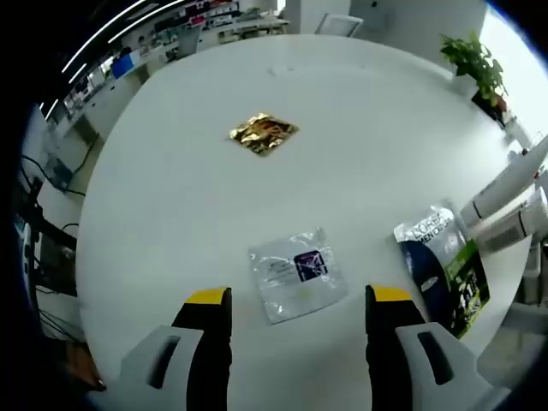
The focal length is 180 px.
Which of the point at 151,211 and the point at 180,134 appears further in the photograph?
the point at 180,134

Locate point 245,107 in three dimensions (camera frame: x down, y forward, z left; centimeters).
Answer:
(-15.6, 23.4, 7.0)

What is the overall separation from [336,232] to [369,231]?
32 millimetres

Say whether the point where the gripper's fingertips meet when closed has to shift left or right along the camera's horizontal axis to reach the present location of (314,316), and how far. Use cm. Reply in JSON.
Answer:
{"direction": "right", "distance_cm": 2.0}

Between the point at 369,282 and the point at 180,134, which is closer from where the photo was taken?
the point at 369,282

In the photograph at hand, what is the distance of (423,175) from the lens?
0.18m

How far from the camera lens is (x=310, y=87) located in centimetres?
26.2

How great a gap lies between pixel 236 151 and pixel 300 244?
126 millimetres

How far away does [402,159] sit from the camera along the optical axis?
0.630ft

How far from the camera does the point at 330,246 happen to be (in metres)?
0.15

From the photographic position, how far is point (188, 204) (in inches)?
6.49

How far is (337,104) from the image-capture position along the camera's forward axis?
239 mm

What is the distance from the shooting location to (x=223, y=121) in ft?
0.72

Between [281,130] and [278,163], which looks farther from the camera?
[281,130]

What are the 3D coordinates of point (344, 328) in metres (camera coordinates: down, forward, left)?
(0.093, 0.118, -0.042)

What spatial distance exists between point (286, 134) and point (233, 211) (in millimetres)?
112

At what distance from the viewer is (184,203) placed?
0.542 feet

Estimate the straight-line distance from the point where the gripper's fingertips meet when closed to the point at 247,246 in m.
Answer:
0.05

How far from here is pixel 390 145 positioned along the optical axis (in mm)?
202

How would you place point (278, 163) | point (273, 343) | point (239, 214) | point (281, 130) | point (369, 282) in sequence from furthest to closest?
point (281, 130)
point (278, 163)
point (239, 214)
point (369, 282)
point (273, 343)

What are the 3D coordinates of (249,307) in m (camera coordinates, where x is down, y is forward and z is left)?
(0.076, 0.126, 0.033)

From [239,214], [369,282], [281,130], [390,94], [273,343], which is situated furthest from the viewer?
[390,94]

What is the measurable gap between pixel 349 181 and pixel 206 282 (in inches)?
6.49

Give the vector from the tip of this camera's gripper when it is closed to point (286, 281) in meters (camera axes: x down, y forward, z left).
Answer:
(0.005, 0.011, 0.002)

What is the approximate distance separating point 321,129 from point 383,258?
0.16 meters

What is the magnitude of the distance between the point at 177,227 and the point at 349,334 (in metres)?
0.18

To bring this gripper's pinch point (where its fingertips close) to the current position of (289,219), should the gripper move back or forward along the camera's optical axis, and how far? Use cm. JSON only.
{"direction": "forward", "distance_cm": 3.4}
